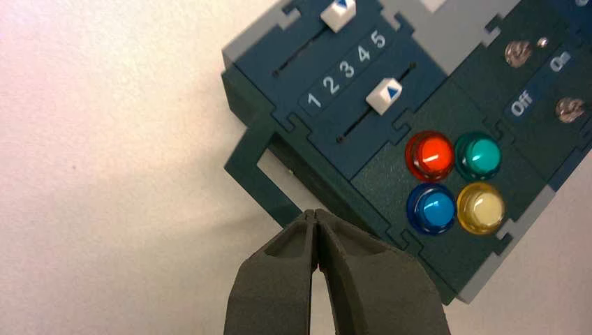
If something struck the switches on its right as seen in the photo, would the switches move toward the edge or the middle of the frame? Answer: The middle
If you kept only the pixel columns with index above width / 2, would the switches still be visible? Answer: Yes
